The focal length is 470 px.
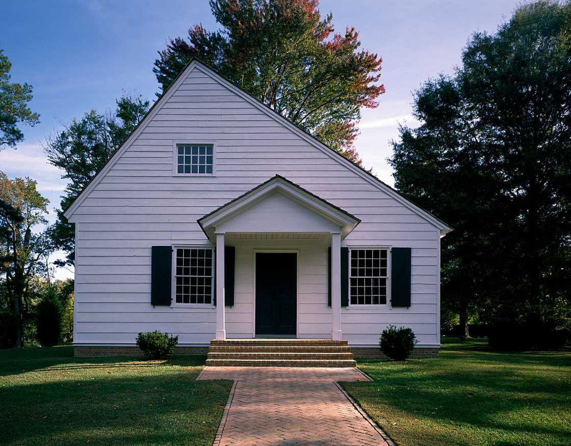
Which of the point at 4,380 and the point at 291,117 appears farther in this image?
the point at 291,117

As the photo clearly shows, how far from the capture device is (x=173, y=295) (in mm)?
14102

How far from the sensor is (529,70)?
2061 centimetres

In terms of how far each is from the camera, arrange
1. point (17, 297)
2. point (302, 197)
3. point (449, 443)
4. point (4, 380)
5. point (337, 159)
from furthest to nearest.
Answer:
1. point (17, 297)
2. point (337, 159)
3. point (302, 197)
4. point (4, 380)
5. point (449, 443)

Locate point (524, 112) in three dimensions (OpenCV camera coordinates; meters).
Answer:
(10.68, -4.92, 21.06)

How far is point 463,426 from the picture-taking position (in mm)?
6523

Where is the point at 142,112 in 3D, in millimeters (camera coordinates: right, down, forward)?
(-9418, -7269, 31094)

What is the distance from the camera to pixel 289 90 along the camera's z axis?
26.5 metres

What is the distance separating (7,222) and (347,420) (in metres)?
31.7

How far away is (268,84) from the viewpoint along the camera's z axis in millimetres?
26000

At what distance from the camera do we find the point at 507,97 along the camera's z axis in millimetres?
20969

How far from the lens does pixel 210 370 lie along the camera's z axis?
36.4 ft

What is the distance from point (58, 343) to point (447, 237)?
850 inches

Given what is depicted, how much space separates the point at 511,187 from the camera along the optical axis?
68.3 ft

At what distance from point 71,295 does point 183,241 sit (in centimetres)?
3179

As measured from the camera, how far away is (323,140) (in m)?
27.4

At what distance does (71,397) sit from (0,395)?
53.0 inches

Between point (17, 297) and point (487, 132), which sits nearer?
point (487, 132)

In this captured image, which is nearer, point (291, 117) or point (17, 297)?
point (291, 117)

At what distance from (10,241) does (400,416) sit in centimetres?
3450

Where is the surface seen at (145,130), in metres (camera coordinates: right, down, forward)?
(-4.37, -2.88, 14.68)

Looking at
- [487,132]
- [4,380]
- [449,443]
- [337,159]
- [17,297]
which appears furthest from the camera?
[17,297]

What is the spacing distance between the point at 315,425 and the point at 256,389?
2.54 m
